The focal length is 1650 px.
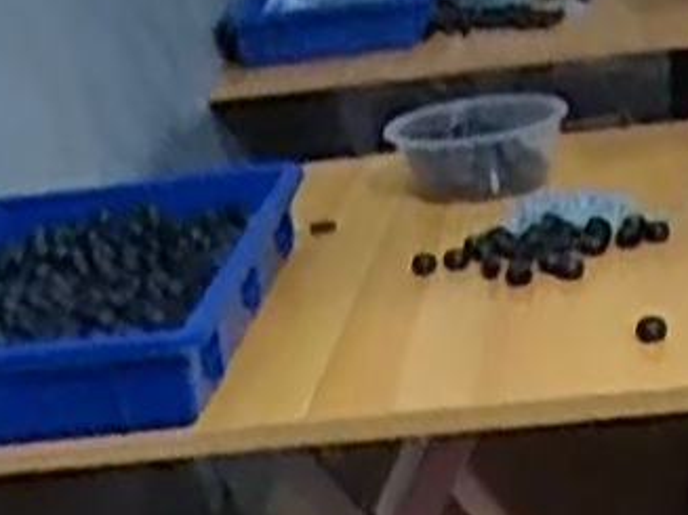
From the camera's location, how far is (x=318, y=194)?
1.358 meters

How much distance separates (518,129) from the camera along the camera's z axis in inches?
51.46

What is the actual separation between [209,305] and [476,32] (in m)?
1.064

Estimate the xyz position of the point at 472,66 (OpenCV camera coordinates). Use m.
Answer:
(0.158, -0.235, 2.021)

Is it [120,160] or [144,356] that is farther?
[120,160]

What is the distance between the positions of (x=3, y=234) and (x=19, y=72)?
229mm

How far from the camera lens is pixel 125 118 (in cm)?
161.3

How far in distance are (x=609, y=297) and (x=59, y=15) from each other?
0.646 meters

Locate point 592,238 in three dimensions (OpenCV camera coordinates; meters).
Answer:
(0.170, -0.013, 1.124)

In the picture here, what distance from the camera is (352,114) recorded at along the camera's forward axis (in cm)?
203.8

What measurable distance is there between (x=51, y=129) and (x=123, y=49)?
205mm

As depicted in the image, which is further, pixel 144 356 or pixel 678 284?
pixel 678 284

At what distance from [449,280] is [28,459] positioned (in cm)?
30.6

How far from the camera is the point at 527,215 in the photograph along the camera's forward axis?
46.01 inches

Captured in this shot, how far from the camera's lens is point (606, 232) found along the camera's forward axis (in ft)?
3.726

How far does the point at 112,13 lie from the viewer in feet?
5.248

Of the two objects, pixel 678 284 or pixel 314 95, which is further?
pixel 314 95

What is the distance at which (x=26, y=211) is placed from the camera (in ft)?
4.149

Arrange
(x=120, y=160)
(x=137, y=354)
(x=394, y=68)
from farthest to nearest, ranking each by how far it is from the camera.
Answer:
(x=394, y=68) > (x=120, y=160) > (x=137, y=354)

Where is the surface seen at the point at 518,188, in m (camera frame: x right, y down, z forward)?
(0.139, -0.055, 1.311)

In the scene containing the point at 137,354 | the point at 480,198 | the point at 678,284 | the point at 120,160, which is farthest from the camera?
the point at 120,160

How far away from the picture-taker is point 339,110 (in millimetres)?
2047

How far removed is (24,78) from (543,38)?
0.796 metres
